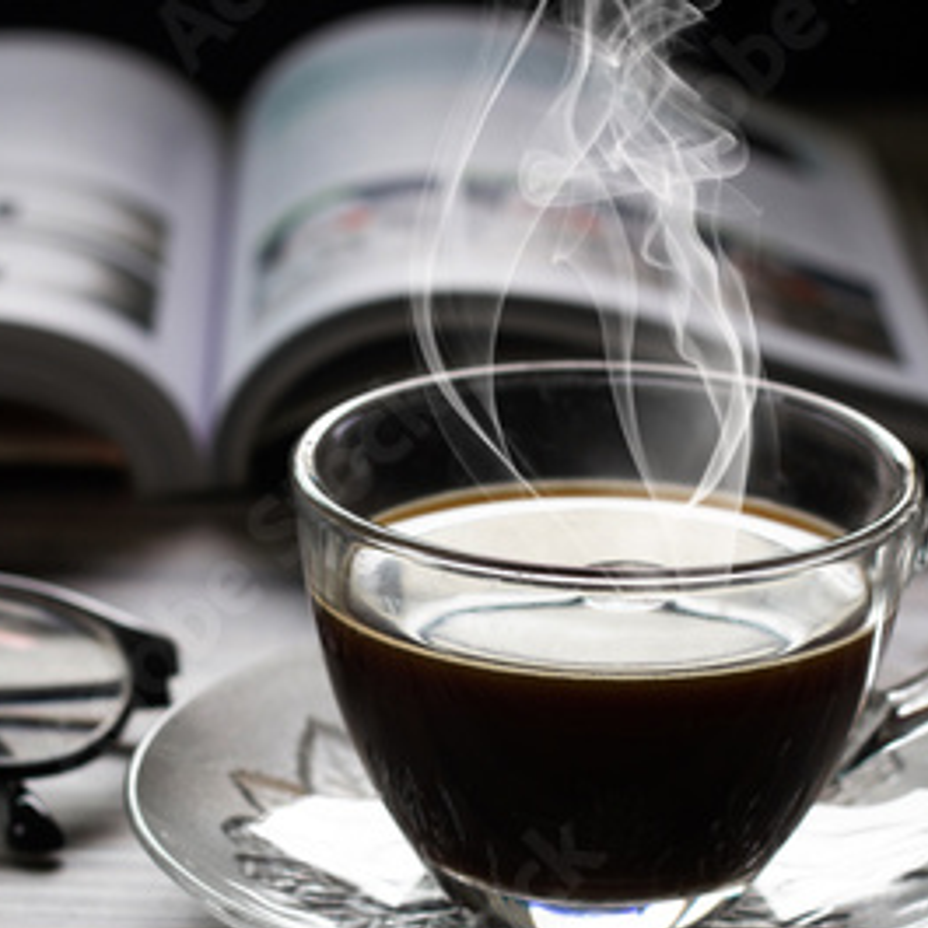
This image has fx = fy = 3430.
the black coffee at (597,698) width (real) (inches) ... 3
true length of the glass rim at (607,579) (inches) ... 3
